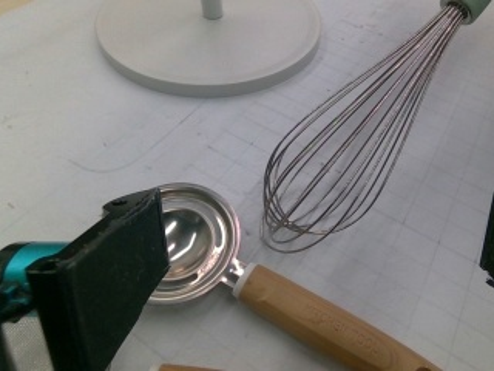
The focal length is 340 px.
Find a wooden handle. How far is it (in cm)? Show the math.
Pixel: (326, 317)
Endpoints: (316, 351), (340, 308)
Apparent size = √((340 − 316)² + (351 − 308)²) = 49 px
True size ≈ 2.3 cm
Depth = focal length × true size / apparent size = 340 × 2.3 / 49 = 16.0 cm
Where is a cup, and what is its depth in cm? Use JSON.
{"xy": [190, 238], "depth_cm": 18.8}
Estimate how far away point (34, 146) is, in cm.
23.0
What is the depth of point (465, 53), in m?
0.33
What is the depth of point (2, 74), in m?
0.27
